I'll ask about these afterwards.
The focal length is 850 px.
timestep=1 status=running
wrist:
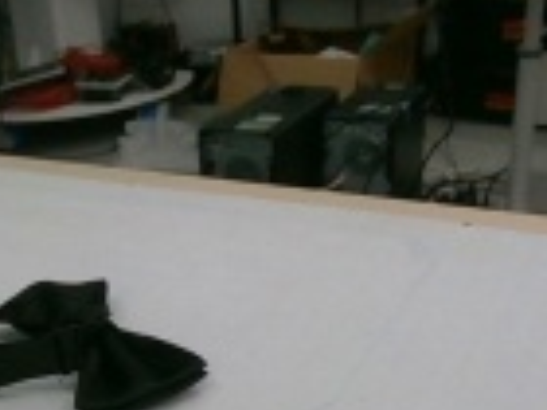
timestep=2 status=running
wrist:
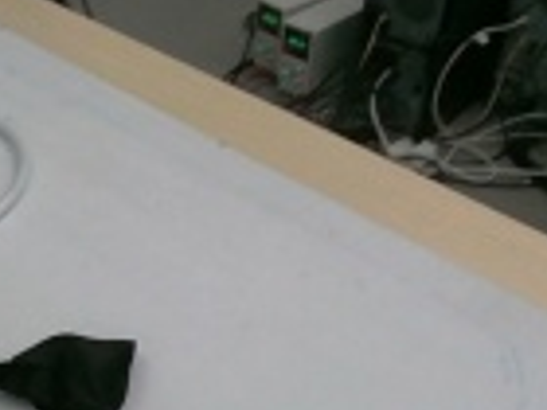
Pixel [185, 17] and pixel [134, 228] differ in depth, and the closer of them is pixel [134, 228].
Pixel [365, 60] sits 5.5 feet from the camera.
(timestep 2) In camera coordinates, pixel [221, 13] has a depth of 7.1 feet.
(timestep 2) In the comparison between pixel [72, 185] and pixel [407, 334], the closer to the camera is pixel [407, 334].
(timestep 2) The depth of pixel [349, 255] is 1.3 feet.
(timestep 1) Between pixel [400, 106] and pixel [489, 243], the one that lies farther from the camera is pixel [400, 106].
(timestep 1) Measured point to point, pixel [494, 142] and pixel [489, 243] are 7.8 feet apart.
